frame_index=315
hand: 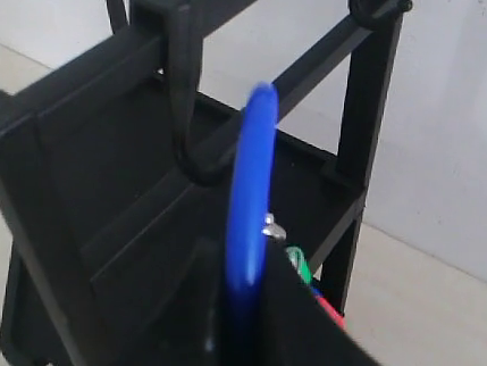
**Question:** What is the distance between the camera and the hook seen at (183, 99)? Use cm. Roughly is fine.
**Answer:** 15cm

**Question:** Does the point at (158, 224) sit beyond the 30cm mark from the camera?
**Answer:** no

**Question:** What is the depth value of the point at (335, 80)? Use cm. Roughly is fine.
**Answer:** 48cm

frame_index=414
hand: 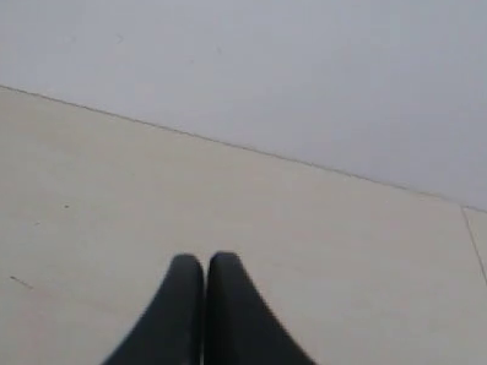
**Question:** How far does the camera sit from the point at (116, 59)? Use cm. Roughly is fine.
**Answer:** 63cm

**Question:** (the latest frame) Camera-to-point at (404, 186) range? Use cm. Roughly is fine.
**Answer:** 76cm

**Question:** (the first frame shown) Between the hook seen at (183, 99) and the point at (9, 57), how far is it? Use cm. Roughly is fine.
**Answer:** 72cm

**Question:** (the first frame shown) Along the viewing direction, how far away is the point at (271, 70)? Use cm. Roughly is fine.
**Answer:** 51cm

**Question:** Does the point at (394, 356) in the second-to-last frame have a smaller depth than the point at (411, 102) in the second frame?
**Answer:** yes

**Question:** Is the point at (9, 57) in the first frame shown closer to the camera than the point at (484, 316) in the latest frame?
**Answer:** no

